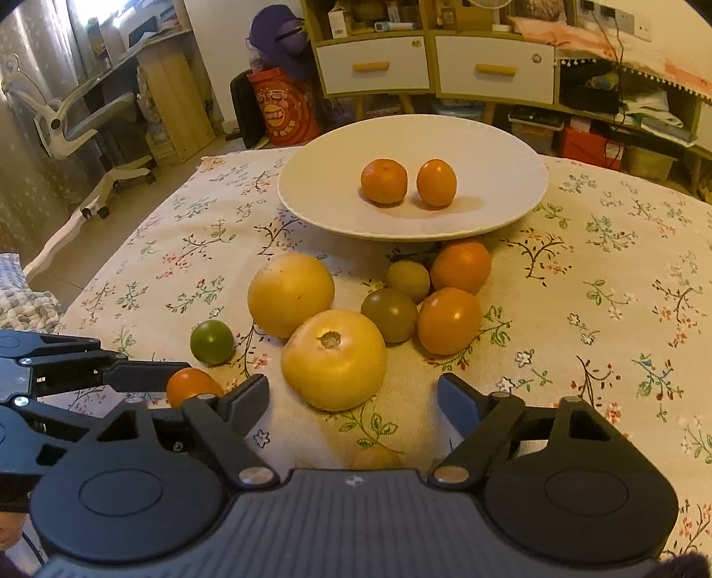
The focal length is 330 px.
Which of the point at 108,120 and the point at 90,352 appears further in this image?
the point at 108,120

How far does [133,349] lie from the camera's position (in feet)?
0.70

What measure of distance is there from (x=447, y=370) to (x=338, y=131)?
0.25 meters

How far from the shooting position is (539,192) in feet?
0.61

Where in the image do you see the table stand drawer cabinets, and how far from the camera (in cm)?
(494,69), 73.6 cm

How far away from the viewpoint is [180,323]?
0.728 ft

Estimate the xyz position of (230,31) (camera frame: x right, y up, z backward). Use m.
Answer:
(-0.577, 1.278, -1.088)

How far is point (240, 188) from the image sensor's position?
12.83 inches

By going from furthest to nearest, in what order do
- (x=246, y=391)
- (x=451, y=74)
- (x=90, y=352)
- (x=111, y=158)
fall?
1. (x=111, y=158)
2. (x=451, y=74)
3. (x=90, y=352)
4. (x=246, y=391)

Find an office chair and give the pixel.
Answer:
(79,128)

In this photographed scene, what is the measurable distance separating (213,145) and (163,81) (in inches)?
19.02

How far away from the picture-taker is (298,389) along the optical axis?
150 millimetres

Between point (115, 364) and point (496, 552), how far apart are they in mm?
188

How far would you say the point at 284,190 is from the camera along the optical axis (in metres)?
0.23

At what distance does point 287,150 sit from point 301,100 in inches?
37.61

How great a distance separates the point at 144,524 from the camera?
0.04 metres

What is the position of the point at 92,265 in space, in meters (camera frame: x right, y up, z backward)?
(-1.059, 0.148, -1.035)

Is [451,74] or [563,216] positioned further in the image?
[451,74]

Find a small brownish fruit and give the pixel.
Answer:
[376, 457]

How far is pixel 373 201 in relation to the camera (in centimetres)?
26.1

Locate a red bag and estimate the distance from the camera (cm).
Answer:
(281, 111), 113.9 cm
